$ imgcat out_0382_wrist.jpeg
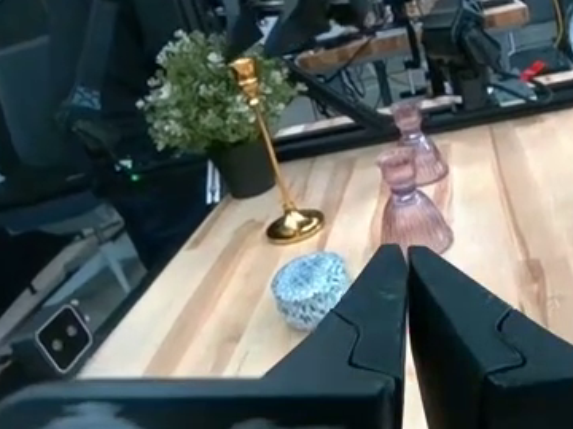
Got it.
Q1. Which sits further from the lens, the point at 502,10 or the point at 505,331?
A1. point at 502,10

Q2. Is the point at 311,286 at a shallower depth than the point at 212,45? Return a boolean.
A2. true

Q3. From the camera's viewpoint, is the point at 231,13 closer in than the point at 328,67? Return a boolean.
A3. true

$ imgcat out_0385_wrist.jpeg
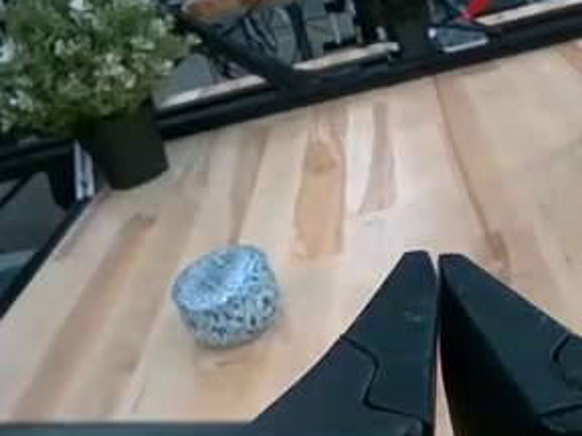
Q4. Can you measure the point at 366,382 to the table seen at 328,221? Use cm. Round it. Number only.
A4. 46

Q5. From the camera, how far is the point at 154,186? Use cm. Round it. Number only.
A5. 70

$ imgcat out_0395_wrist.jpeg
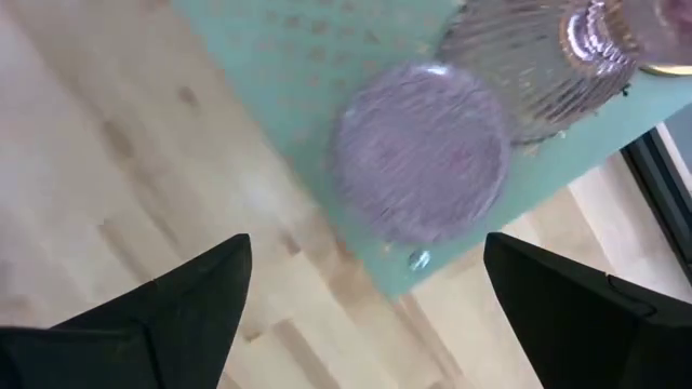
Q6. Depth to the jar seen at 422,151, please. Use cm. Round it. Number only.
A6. 12

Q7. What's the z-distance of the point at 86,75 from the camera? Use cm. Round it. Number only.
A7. 28

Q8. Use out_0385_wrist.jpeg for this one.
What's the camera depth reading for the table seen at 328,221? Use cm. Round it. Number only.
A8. 53

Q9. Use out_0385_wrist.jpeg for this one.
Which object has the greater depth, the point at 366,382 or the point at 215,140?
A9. point at 215,140

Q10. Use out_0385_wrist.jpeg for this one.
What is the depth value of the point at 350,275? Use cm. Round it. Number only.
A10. 45

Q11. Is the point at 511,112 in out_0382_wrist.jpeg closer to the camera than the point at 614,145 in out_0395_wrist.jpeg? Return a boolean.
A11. false

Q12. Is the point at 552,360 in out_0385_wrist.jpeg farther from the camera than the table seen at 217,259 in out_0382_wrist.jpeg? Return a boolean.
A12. false

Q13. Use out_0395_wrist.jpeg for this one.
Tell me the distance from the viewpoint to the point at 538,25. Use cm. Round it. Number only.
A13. 11

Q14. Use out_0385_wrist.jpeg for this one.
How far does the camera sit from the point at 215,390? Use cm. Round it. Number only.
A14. 40

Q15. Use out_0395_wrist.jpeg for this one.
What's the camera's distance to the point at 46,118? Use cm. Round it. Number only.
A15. 28

